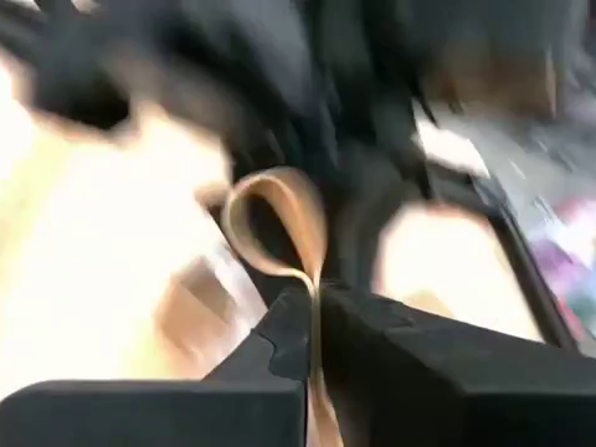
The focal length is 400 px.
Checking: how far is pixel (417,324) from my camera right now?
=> 7.1 cm.
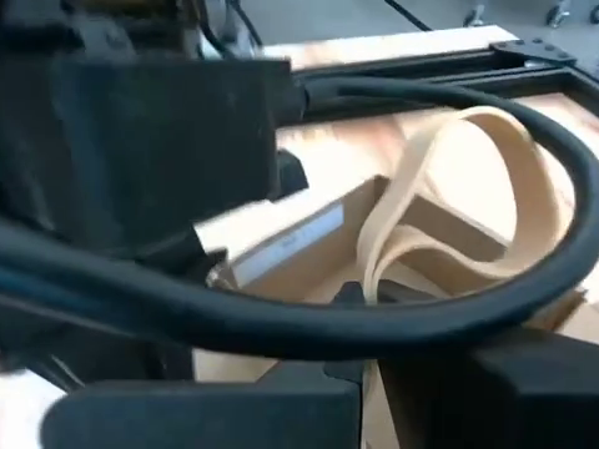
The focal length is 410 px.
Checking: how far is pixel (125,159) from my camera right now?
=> 7.7 cm.
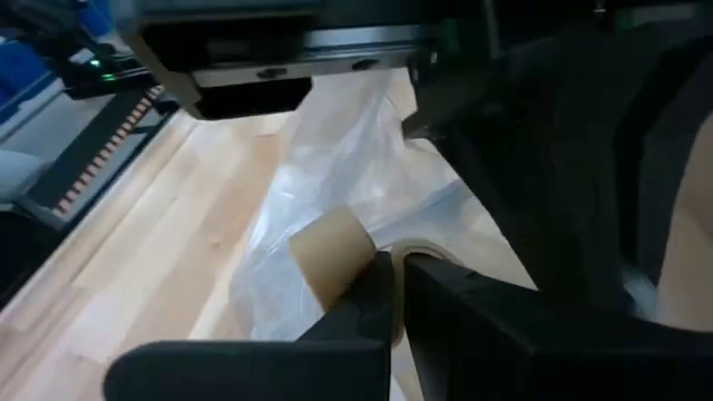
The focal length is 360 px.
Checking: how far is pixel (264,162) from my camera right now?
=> 29.0 cm.
